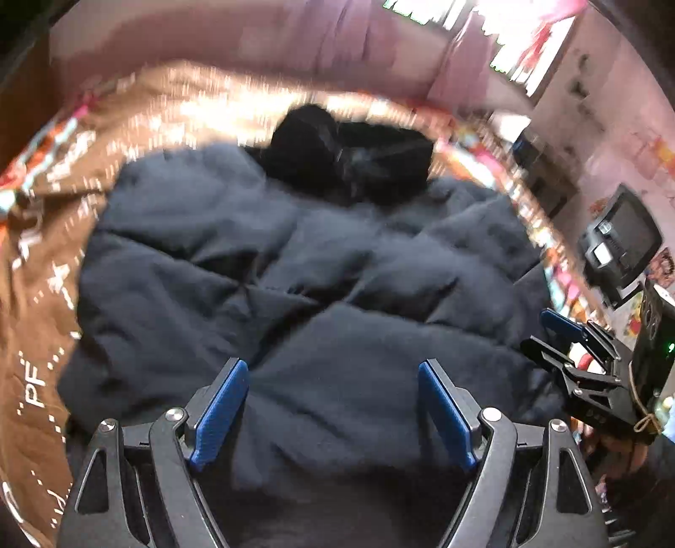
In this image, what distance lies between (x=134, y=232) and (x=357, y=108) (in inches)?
18.12

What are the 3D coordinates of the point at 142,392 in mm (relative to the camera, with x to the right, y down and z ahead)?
(-106, 56, 111)

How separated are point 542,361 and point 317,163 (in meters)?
0.278

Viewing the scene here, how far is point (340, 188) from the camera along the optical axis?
10.91 inches

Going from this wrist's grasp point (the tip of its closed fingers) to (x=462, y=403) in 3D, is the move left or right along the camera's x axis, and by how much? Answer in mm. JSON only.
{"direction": "right", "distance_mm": 46}

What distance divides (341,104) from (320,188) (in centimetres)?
29.7

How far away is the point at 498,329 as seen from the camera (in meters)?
0.173

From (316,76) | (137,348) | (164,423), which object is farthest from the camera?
(316,76)

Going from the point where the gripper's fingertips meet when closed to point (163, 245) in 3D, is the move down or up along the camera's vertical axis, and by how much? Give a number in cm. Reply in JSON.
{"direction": "up", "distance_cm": 7.0}

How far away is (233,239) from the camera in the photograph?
0.610 feet

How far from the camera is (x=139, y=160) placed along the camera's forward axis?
180mm

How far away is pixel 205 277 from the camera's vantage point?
16.4 cm

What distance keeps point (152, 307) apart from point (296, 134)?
0.225 metres

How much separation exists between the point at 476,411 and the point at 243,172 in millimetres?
258

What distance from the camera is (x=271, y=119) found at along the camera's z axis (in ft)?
1.139

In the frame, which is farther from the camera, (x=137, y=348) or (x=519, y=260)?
(x=519, y=260)

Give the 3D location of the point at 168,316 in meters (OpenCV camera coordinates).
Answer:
(-0.102, 0.014, 0.139)

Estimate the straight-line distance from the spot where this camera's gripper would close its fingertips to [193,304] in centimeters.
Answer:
9.6

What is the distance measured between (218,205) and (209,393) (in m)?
0.169

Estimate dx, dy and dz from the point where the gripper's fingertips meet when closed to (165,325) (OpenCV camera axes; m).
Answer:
(-0.102, -0.015, 0.006)

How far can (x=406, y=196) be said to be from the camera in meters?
0.310

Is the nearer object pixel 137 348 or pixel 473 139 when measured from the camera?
pixel 137 348

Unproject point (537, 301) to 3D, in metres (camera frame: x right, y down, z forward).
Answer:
(0.200, 0.007, 0.196)

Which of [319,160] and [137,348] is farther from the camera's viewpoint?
[319,160]

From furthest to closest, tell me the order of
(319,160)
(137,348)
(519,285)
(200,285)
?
(319,160)
(519,285)
(200,285)
(137,348)

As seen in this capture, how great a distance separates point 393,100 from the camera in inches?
33.72

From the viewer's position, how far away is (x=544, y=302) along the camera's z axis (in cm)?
19.5
